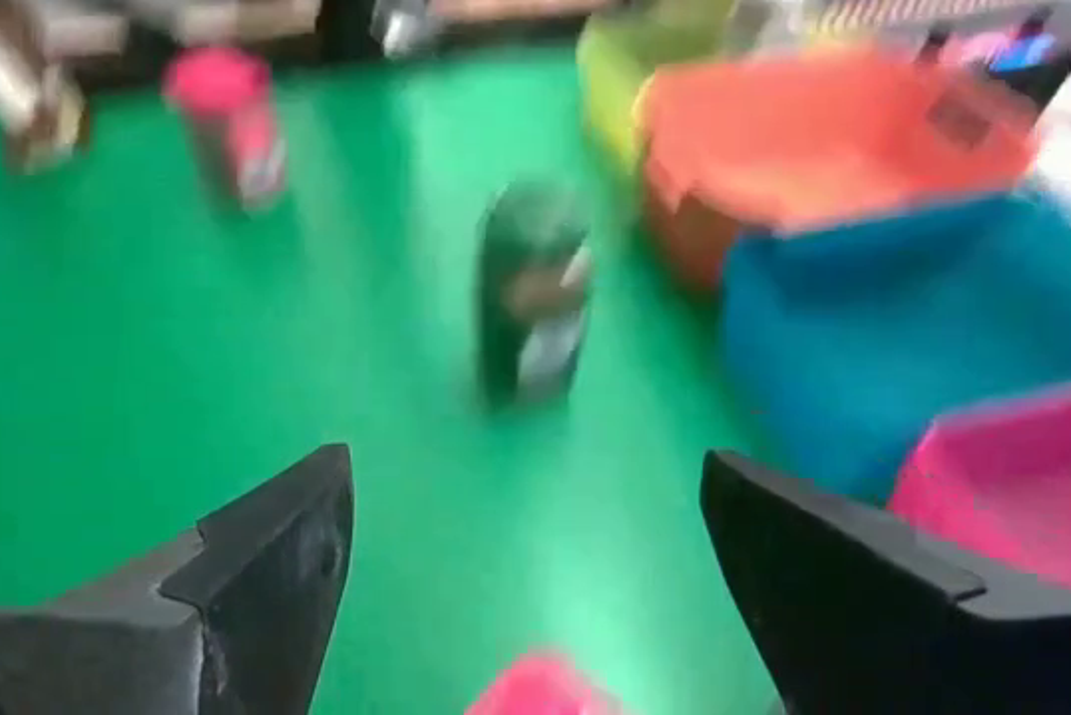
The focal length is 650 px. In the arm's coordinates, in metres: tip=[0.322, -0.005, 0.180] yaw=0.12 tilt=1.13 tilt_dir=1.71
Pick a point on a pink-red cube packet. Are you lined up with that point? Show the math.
Pink-red cube packet: pixel (540, 688)
Going straight down, the gripper lands at: (525, 677)
Offset right in the picture ~ 0.005 m
Offset up in the picture ~ -0.003 m
Picture right, in the arm's axes = (cos(yaw), sin(yaw)) = (cos(0.12), sin(0.12)) = (0.993, 0.120)
Picture up, in the arm's axes = (-sin(yaw), cos(yaw)) = (-0.120, 0.993)
Move = offset right * picture right + offset up * picture up = 0.005 * (0.993, 0.120) + (-0.003) * (-0.120, 0.993) = (0.005, -0.002) m
Goal = tip + move = (0.322, -0.005) + (0.005, -0.002) = (0.327, -0.007) m
Length of the move = sqrt(0.005**2 + (-0.002)**2) = 0.005 m
Lined up (within 0.02 m)? 0.005 < 0.02, so yes
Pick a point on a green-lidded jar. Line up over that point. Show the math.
Green-lidded jar: pixel (536, 261)
Going straight down, the gripper lands at: (525, 677)
Offset right in the picture ~ 0.013 m
Offset up in the picture ~ 0.158 m
Picture right, in the arm's axes = (cos(yaw), sin(yaw)) = (cos(0.12), sin(0.12)) = (0.993, 0.120)
Picture up, in the arm's axes = (-sin(yaw), cos(yaw)) = (-0.120, 0.993)
Move = offset right * picture right + offset up * picture up = 0.013 * (0.993, 0.120) + 0.158 * (-0.120, 0.993) = (-0.006, 0.158) m
Goal = tip + move = (0.322, -0.005) + (-0.006, 0.158) = (0.316, 0.153) m
Length of the move = sqrt((-0.006)**2 + 0.158**2) = 0.158 m
Already lined up (within 0.02 m)? 0.158 >= 0.02, so no
